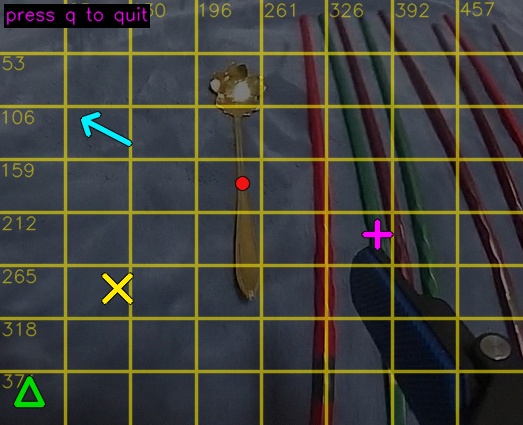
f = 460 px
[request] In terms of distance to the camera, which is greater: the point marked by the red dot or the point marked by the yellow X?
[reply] The point marked by the red dot
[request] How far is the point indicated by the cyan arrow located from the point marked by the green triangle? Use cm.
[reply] 13.1 cm
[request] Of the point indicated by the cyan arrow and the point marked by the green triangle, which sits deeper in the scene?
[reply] The point indicated by the cyan arrow
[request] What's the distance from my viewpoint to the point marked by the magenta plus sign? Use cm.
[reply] 21.8 cm
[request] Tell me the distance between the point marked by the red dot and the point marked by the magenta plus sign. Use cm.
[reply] 7.0 cm
